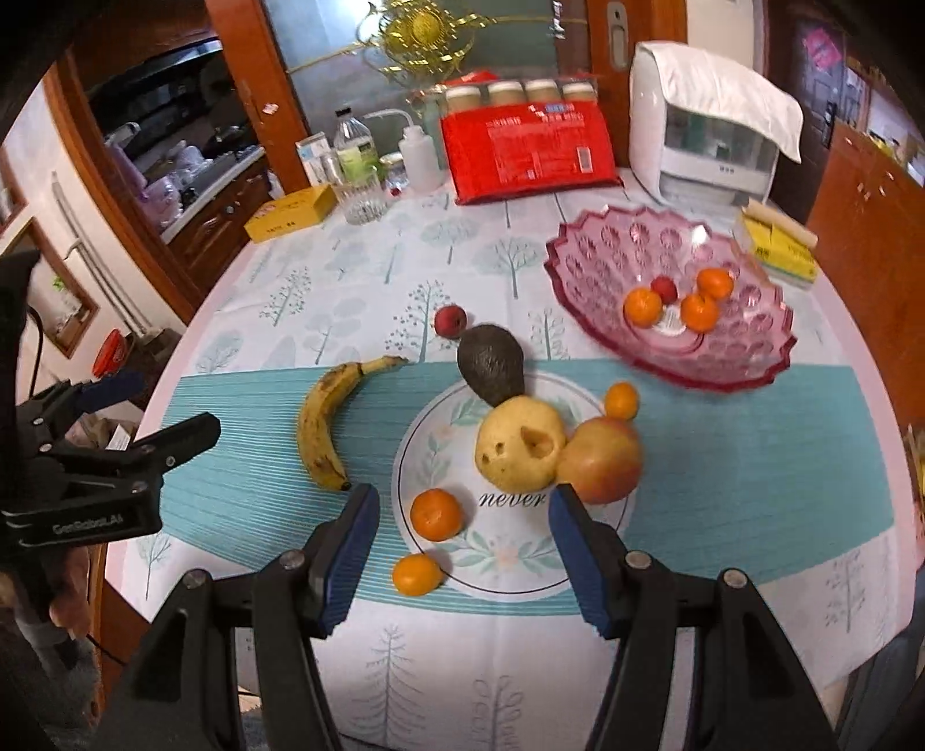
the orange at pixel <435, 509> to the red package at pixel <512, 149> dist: 512 millimeters.
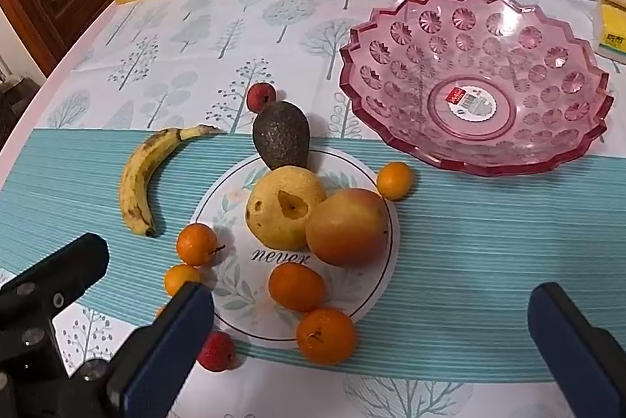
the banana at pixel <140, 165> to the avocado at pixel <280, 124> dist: 169 millimeters.
